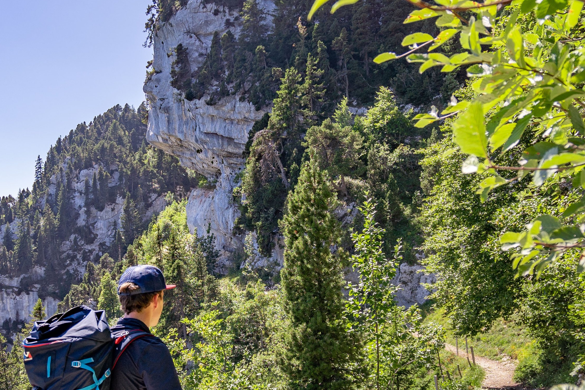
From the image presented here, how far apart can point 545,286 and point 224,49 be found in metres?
61.2

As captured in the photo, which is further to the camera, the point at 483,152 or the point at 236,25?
the point at 236,25

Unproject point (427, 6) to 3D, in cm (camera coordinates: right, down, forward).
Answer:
(35, -51, 162)

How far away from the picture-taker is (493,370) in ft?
69.5

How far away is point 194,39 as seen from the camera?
7641 centimetres

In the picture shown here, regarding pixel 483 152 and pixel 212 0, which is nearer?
pixel 483 152

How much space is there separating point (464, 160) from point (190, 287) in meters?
35.9

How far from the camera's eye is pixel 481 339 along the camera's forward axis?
25.6 meters

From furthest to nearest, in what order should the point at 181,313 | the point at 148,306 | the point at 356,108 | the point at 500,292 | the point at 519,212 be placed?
the point at 356,108, the point at 181,313, the point at 500,292, the point at 519,212, the point at 148,306

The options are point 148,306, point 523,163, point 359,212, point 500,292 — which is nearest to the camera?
point 523,163

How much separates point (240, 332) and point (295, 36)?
152ft

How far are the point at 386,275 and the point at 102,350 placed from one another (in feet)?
26.7

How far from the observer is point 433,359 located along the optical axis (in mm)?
13739

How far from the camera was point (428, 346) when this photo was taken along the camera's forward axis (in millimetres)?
12550

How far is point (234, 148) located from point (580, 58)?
6221 cm

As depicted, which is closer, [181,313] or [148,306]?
[148,306]

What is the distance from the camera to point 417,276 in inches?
1410

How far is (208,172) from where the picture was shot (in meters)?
69.3

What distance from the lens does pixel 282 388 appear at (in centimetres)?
1261

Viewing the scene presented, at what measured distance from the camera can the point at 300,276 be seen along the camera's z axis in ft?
42.9

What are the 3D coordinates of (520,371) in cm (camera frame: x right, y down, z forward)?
(732, 604, 1808)

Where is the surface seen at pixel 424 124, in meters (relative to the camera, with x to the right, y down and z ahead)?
(0.44, -0.23, 2.03)

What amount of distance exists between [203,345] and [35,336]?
11.7 metres
